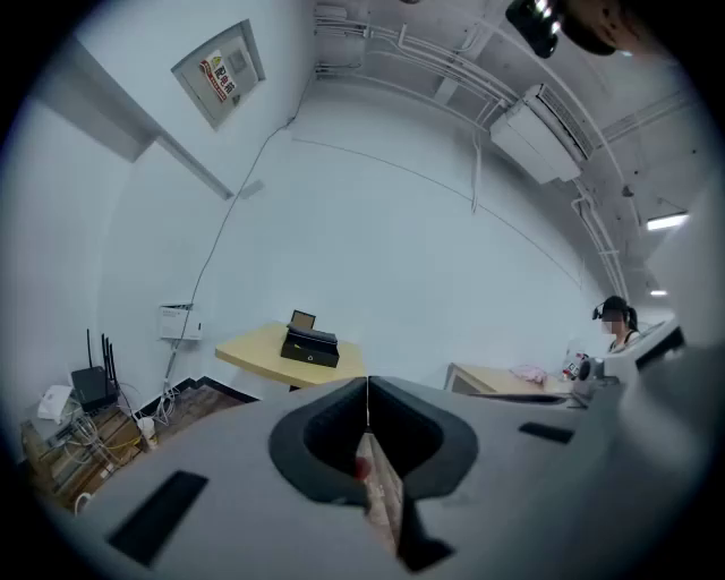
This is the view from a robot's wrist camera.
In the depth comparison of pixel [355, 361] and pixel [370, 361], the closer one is pixel [355, 361].
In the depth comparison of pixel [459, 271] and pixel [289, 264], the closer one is pixel [289, 264].
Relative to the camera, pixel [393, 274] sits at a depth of 1171 millimetres.
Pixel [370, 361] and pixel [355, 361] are 387 millimetres apart.
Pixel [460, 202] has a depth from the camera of 1269 millimetres.
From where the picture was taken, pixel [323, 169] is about 1111 millimetres away.
